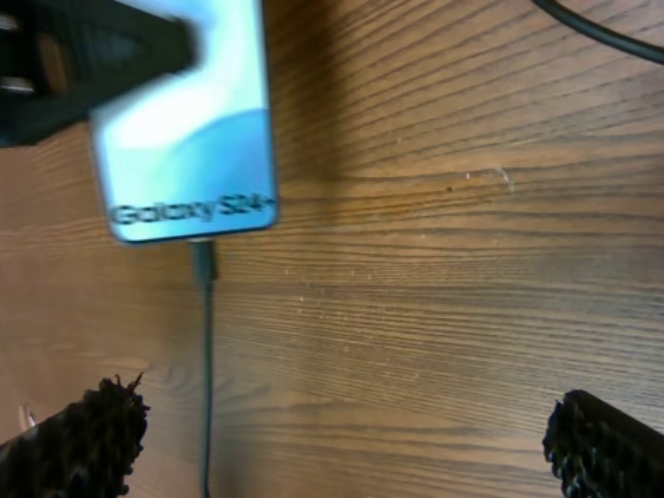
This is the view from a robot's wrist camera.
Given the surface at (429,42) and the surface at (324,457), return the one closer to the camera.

The surface at (429,42).

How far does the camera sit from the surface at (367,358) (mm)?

About 306 mm.

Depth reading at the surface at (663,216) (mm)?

About 185 mm.

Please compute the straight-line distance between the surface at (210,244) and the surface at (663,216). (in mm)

About 309 mm.

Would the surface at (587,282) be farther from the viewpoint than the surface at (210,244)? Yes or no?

No.

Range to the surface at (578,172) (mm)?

About 200 mm.

